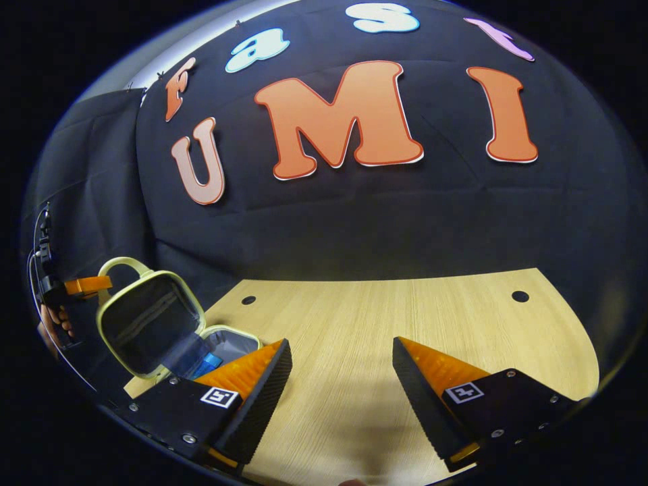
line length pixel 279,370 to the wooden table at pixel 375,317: 0.428 m
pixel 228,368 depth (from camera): 0.096 m
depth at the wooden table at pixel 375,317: 0.492 m
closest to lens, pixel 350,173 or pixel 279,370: pixel 279,370
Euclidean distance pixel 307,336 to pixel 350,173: 0.445 m
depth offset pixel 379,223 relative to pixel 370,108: 0.149 m
